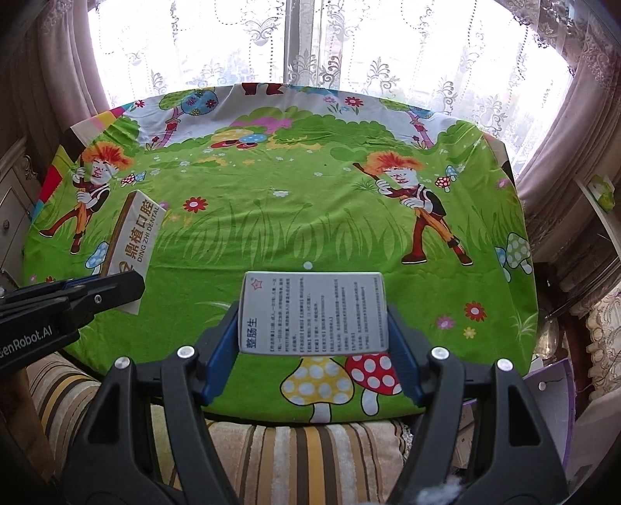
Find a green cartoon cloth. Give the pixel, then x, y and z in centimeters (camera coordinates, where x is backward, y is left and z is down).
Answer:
(295, 202), at (-32.5, 2.5, -5.3)

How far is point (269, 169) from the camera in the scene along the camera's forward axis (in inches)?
14.66

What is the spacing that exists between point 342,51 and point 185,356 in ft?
2.172

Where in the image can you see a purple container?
(551,392)

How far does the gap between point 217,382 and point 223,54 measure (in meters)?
0.735

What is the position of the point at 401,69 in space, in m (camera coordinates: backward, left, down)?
(-0.480, -0.229, -0.453)

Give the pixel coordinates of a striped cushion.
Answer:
(303, 458)

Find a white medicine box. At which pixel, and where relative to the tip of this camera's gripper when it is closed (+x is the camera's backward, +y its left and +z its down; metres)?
[313, 314], offset (0.030, 0.001, -0.005)

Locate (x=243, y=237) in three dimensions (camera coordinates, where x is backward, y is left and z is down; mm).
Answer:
(-283, 85, -5)

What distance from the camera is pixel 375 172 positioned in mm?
391

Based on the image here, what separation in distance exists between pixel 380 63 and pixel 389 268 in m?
0.539

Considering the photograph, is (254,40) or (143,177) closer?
(143,177)

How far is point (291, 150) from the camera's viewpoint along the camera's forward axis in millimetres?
410

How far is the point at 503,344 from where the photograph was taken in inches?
8.11

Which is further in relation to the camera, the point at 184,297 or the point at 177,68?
the point at 177,68

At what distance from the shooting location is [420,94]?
523 mm

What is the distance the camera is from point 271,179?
1.166 ft

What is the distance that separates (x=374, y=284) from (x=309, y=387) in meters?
0.139

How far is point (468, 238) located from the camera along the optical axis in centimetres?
31.1

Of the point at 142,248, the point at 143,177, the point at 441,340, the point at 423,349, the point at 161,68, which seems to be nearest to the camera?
the point at 423,349

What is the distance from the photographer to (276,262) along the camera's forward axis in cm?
26.5
